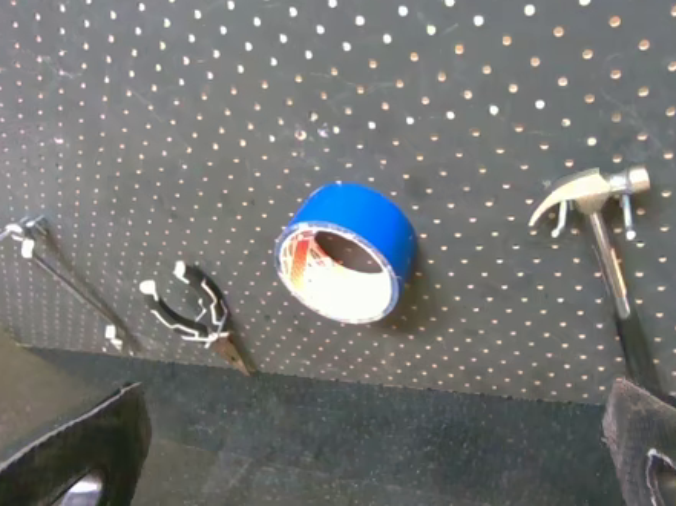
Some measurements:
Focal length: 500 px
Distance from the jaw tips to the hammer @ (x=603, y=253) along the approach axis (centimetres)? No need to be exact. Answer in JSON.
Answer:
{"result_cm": 20}
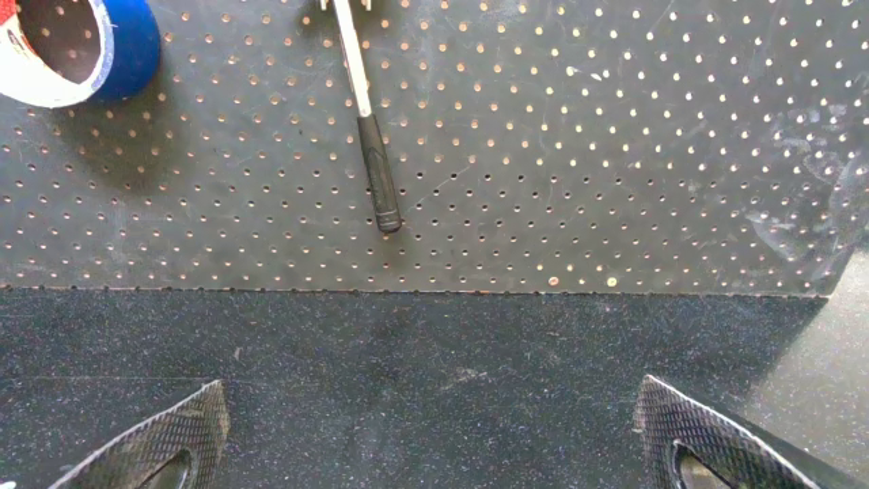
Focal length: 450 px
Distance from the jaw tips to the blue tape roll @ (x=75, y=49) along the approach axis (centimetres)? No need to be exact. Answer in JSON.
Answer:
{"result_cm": 24}
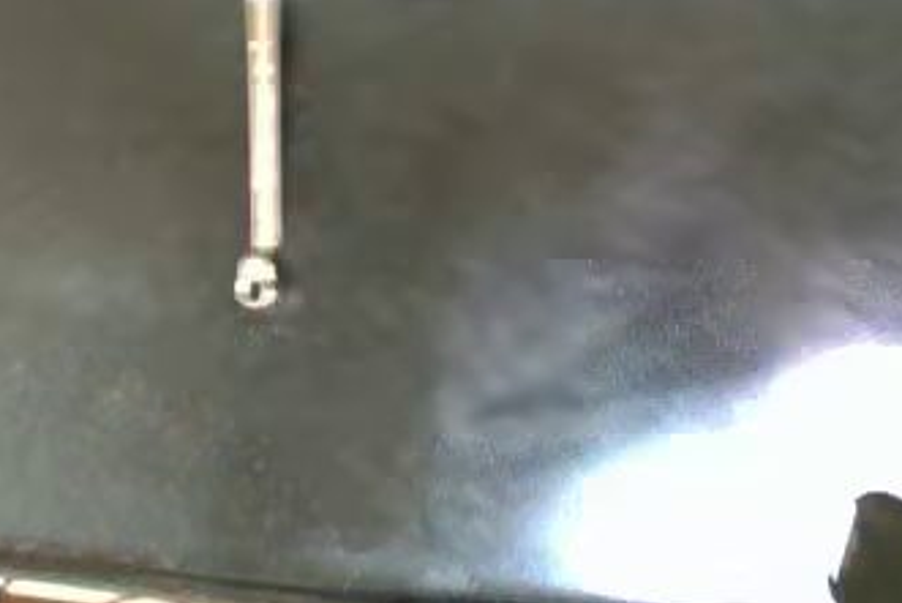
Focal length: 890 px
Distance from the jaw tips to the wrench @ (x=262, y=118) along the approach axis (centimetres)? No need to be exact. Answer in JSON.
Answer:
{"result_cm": 36}
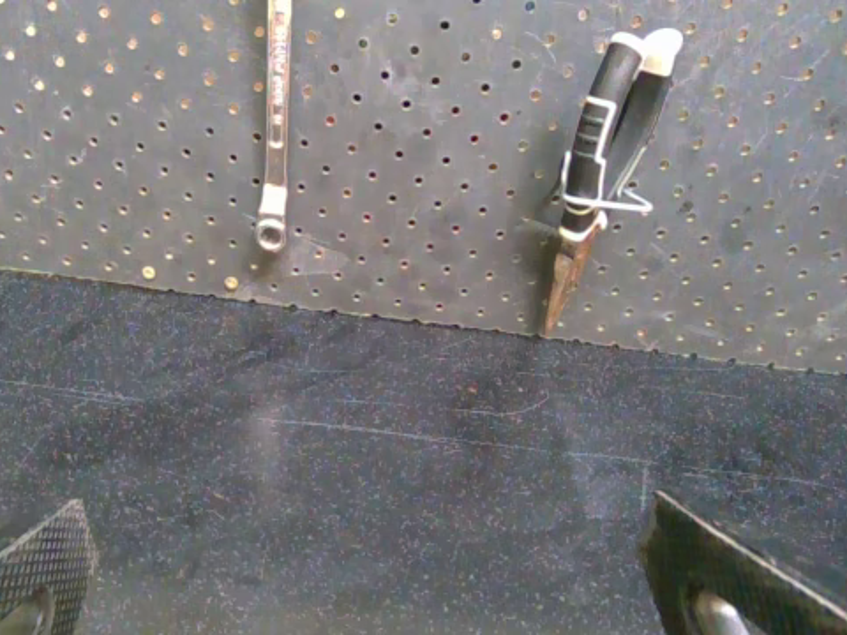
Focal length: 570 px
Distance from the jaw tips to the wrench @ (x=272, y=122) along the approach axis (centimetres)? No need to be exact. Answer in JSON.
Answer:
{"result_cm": 24}
